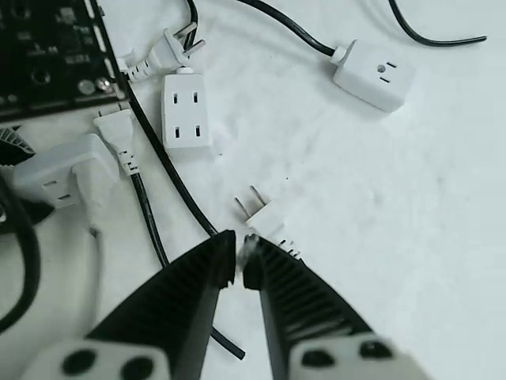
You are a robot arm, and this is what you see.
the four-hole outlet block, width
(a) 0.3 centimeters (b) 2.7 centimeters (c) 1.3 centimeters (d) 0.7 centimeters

b

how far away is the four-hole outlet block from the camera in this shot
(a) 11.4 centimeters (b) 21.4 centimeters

b

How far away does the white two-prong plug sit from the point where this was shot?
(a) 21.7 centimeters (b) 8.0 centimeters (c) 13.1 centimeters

a

